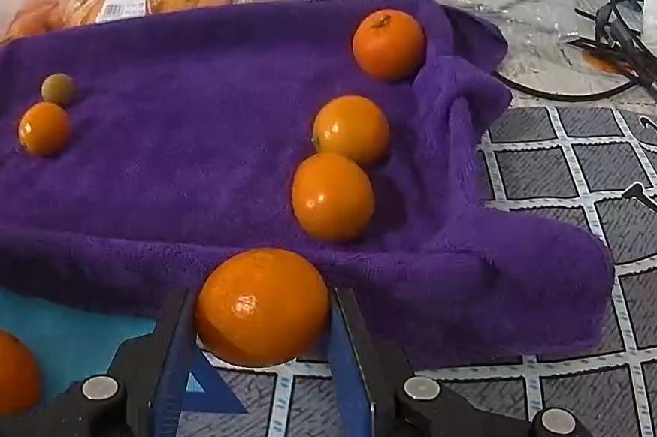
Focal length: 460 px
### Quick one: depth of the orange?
10.4 cm

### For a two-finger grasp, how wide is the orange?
3.3 cm

